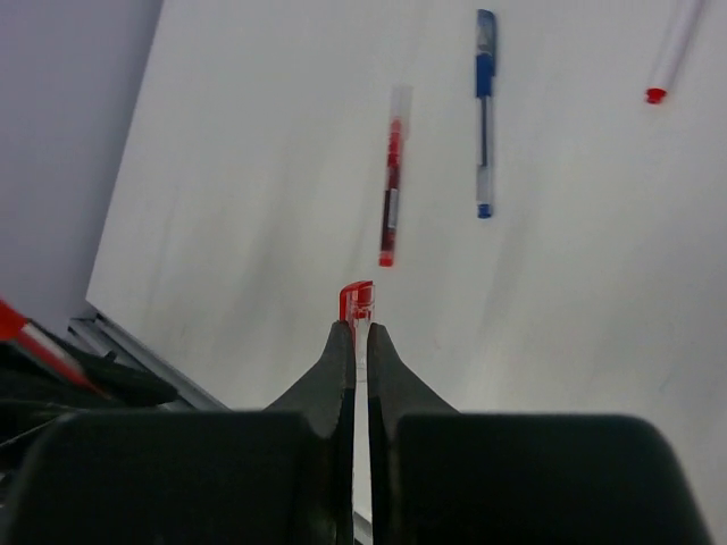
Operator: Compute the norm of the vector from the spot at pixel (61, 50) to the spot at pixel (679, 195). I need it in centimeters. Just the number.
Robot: 73.4
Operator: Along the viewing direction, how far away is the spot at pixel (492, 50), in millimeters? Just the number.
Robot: 301
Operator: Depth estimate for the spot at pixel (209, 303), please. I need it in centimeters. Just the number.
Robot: 46.6
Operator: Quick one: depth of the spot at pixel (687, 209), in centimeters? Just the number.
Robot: 22.3
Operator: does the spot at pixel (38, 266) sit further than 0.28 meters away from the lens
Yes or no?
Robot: Yes.
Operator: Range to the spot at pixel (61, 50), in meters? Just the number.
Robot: 0.596
